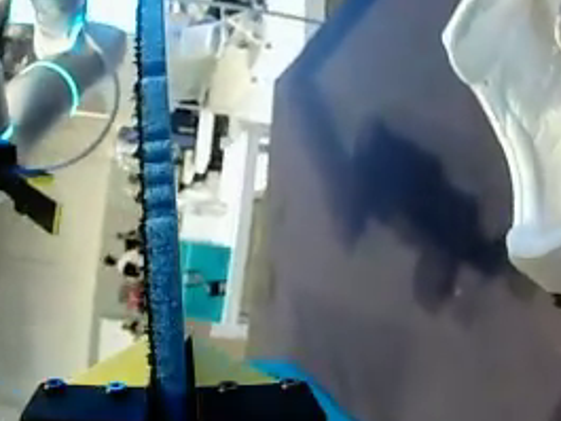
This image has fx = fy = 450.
which farther pixel (212, 79) or pixel (523, 280)	Pixel (212, 79)
pixel (53, 318) camera distance	720.0cm
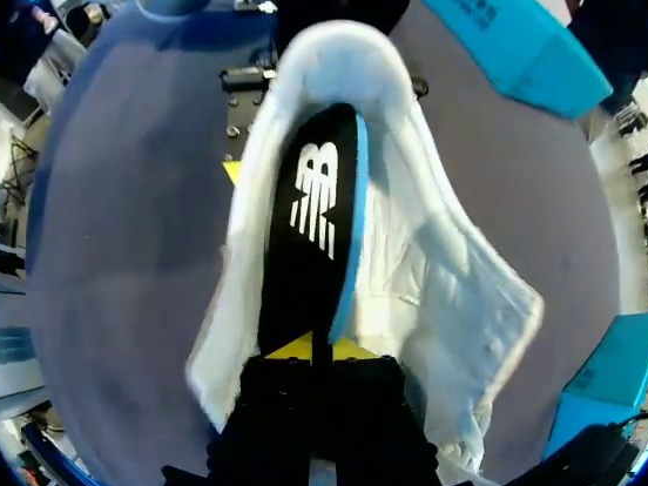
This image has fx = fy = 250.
which farther pixel (422, 141) or pixel (311, 68)	Pixel (422, 141)
pixel (479, 148) camera distance	19.7cm
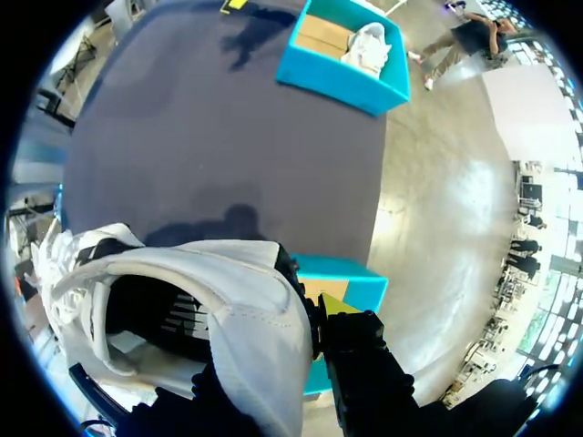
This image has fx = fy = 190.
which farther pixel (259, 184) or the teal shoebox at (342, 278)	Pixel (259, 184)
pixel (449, 127) camera distance	167.4cm
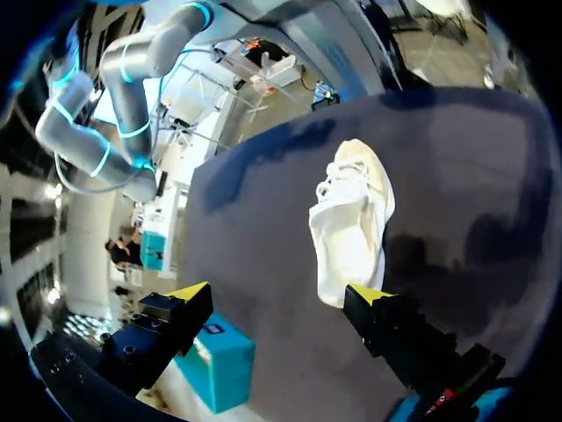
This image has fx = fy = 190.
which farther the sneaker at (351, 223) or pixel (289, 59)	Pixel (289, 59)
pixel (273, 209) camera distance	47.5cm
